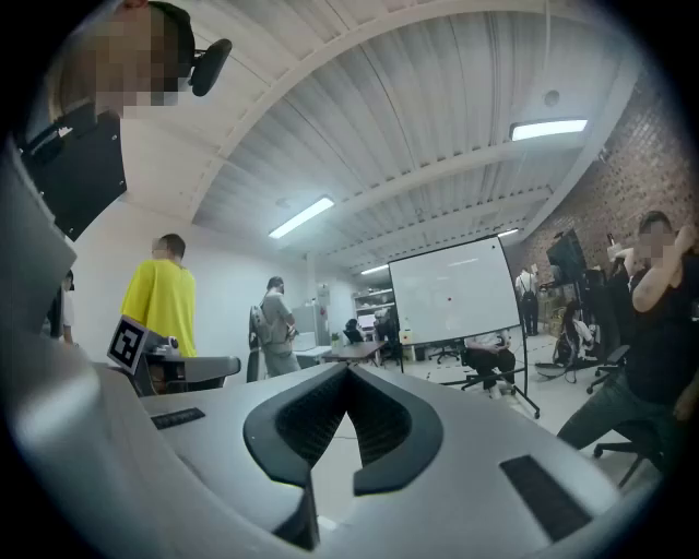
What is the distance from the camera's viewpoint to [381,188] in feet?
7.537

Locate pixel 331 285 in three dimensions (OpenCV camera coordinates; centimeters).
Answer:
(-46.4, 24.5, 467.8)

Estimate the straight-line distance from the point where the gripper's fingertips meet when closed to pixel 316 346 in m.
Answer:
3.103

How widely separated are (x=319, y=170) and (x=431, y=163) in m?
1.577

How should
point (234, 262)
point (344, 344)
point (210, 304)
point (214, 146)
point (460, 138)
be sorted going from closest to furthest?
point (214, 146)
point (460, 138)
point (210, 304)
point (234, 262)
point (344, 344)

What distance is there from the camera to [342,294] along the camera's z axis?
16.760 ft

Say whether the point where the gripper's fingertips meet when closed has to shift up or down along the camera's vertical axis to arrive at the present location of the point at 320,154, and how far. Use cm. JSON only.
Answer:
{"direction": "up", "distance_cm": 153.3}

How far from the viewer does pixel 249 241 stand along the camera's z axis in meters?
3.023

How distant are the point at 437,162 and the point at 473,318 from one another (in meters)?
2.079

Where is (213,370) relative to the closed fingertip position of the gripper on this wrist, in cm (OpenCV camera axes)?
(-16.9, 7.0, 5.9)

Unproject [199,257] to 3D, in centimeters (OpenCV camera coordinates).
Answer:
(-236.2, -31.5, 211.2)

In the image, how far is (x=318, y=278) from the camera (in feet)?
13.879

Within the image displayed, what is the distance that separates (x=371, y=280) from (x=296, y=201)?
13.134 ft

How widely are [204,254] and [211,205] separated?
0.804 m

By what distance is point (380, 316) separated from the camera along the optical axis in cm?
374.8

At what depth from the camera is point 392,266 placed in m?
1.843

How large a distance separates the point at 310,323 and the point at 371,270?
2789 mm

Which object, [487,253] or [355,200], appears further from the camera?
[355,200]

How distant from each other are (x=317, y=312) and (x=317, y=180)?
2.370 meters

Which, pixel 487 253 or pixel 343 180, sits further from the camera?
pixel 343 180

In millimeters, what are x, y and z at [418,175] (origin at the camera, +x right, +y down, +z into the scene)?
(997, -1429, 2014)

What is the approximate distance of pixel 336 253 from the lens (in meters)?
4.633

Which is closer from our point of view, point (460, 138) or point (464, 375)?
point (460, 138)

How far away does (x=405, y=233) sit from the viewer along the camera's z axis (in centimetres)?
373.4

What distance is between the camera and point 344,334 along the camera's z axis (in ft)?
15.005

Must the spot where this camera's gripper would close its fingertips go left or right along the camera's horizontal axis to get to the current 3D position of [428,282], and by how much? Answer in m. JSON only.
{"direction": "right", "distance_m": 0.855}

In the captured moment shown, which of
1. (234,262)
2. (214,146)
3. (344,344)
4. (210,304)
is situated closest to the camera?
(214,146)
